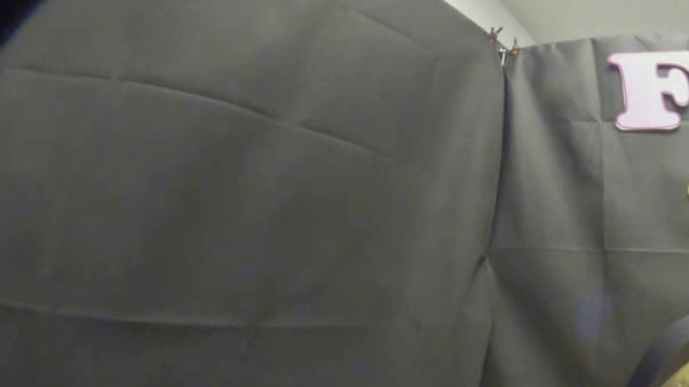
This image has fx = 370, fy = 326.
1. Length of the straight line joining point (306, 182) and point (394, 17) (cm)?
64.9 cm
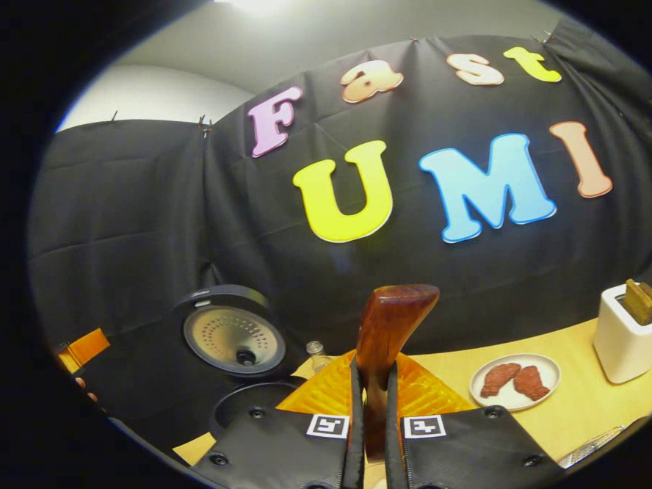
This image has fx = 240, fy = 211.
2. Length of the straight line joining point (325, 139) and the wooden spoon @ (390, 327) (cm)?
88.8 cm
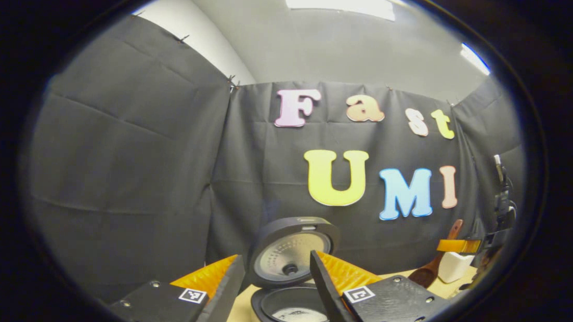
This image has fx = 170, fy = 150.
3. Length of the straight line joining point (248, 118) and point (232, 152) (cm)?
30.7 cm
